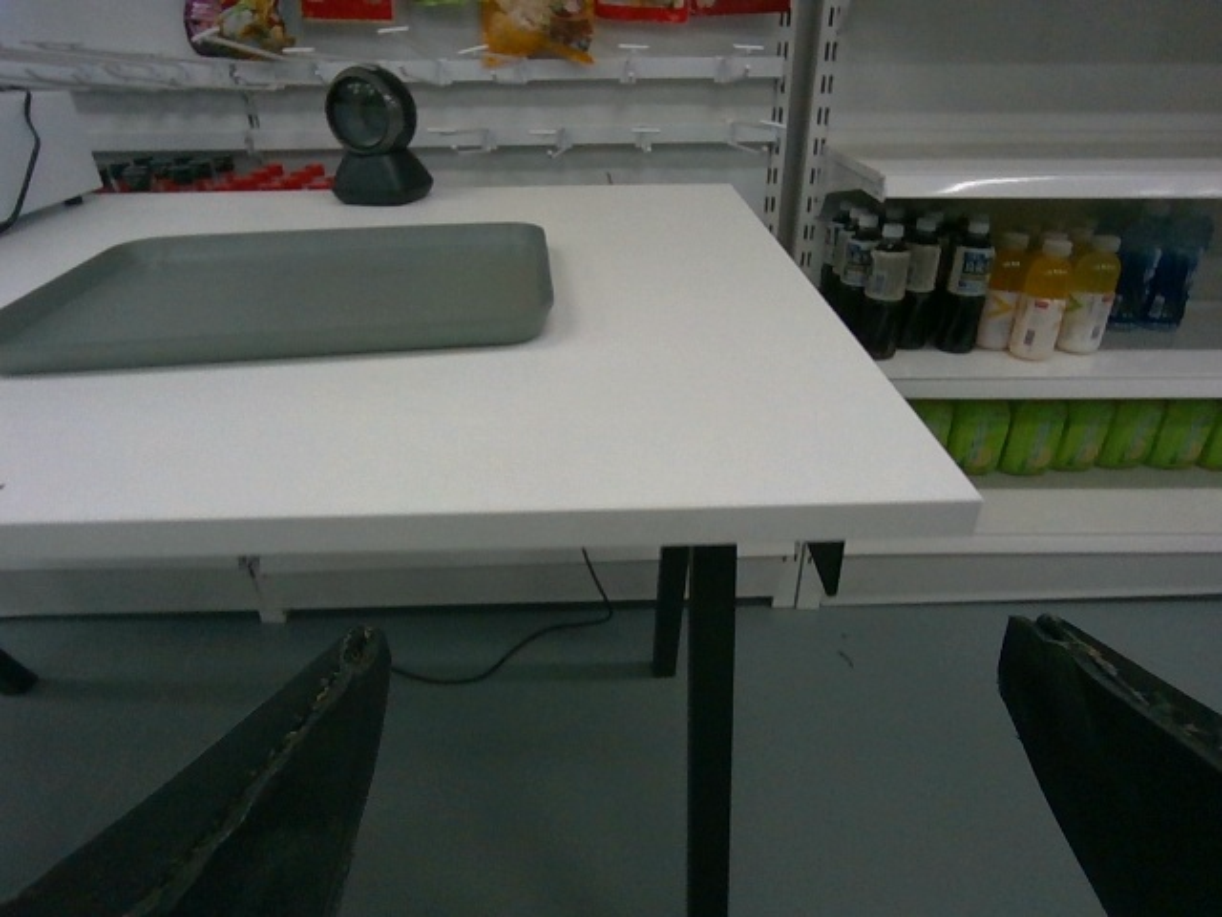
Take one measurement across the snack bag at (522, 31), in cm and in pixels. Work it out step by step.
Physical size ≈ 17.3 cm
Opposite edges: (484, 31), (592, 31)
Apparent size = 592 - 484 = 108 px
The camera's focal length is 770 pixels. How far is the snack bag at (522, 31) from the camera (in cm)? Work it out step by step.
Distance from the camera = focal length · physical size / apparent size = 770 · 17.3 / 108 = 123.3 cm
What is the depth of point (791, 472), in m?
0.357
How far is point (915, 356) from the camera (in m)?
1.254
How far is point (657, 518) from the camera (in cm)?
33.7
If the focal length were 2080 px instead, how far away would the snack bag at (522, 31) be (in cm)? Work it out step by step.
Distance from the camera = focal length · physical size / apparent size = 2080 · 17.3 / 108 = 333.2 cm
